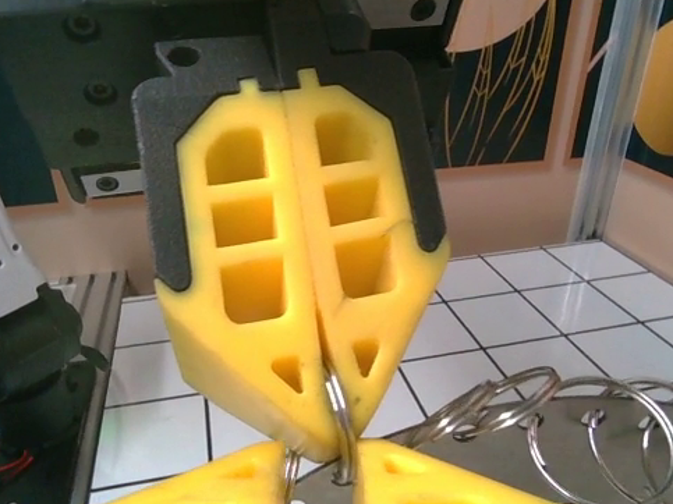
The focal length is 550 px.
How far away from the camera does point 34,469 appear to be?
44.0cm

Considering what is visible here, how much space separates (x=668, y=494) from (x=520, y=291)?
0.326m

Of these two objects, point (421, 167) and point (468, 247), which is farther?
point (468, 247)

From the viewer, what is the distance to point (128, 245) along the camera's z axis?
2.475ft

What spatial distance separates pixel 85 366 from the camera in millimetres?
556

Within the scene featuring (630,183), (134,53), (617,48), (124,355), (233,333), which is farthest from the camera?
(630,183)

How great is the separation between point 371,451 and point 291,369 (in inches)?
0.73

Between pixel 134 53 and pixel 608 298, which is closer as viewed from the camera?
pixel 134 53

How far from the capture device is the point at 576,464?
1.448 feet

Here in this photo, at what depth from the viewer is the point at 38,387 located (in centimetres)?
43.1

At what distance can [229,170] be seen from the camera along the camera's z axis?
10.0 centimetres

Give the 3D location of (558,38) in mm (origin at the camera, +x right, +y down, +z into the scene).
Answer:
(304, -294, 777)

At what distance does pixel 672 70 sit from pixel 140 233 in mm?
743

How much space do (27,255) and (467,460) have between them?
39.3 centimetres

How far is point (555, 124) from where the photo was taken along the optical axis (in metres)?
0.833

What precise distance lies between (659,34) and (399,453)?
85.9 cm

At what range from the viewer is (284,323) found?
0.090m

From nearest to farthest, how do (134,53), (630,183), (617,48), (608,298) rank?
(134,53)
(608,298)
(617,48)
(630,183)

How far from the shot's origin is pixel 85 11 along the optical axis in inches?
3.95

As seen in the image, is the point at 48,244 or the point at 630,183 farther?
the point at 630,183

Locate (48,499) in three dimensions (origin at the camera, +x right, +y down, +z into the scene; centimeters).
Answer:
(-22.8, 19.5, 41.5)

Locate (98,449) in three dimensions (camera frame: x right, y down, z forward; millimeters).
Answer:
(-212, 175, 472)

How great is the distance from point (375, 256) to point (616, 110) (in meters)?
0.850
